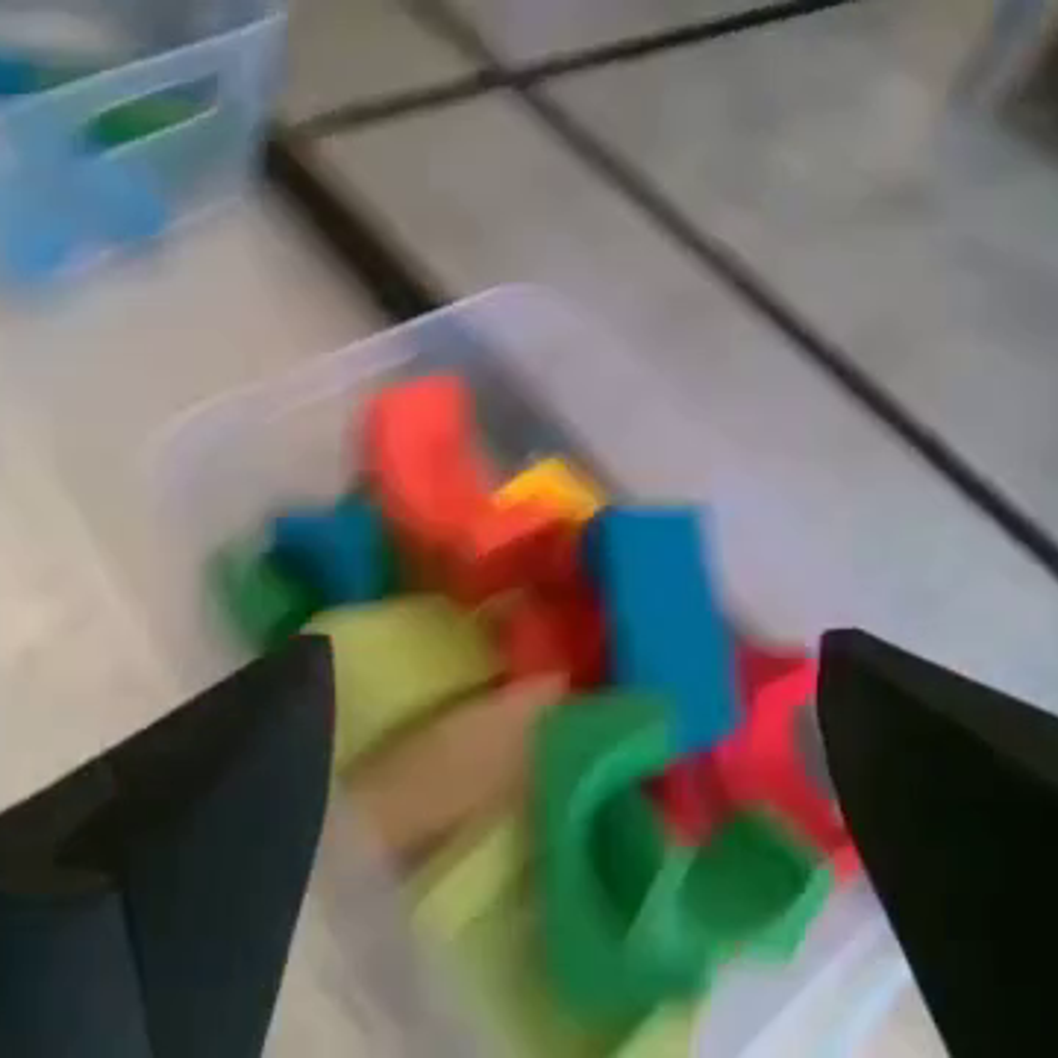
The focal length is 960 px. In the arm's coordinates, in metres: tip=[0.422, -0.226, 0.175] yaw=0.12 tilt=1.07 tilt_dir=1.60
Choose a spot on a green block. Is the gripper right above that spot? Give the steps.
Green block: at (412, 656)
Where the gripper would land: (429, 982)
Offset right in the image ~ -0.007 m
Offset up in the image ~ 0.078 m
Image right, in the arm's axes = (cos(yaw), sin(yaw)) = (cos(0.12), sin(0.12)) = (0.993, 0.120)
Image up, in the arm's axes = (-sin(yaw), cos(yaw)) = (-0.120, 0.993)
Move = offset right * image right + offset up * image up = -0.007 * (0.993, 0.120) + 0.078 * (-0.120, 0.993) = (-0.016, 0.077) m
Target = tip + move = (0.422, -0.226) + (-0.016, 0.077) = (0.406, -0.149) m
Length of the move = sqrt((-0.016)**2 + 0.077**2) = 0.079 m
Lined up (within 0.02 m)? 0.079 >= 0.02, so no
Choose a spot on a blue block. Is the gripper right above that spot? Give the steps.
Blue block: at (642, 545)
Where the gripper would land: (429, 982)
Offset right in the image ~ 0.051 m
Offset up in the image ~ 0.106 m
Image right, in the arm's axes = (cos(yaw), sin(yaw)) = (cos(0.12), sin(0.12)) = (0.993, 0.120)
Image up, in the arm's axes = (-sin(yaw), cos(yaw)) = (-0.120, 0.993)
Move = offset right * image right + offset up * image up = 0.051 * (0.993, 0.120) + 0.106 * (-0.120, 0.993) = (0.038, 0.111) m
Target = tip + move = (0.422, -0.226) + (0.038, 0.111) = (0.460, -0.115) m
Length of the move = sqrt(0.038**2 + 0.111**2) = 0.117 m
Lined up (within 0.02 m)? 0.117 >= 0.02, so no
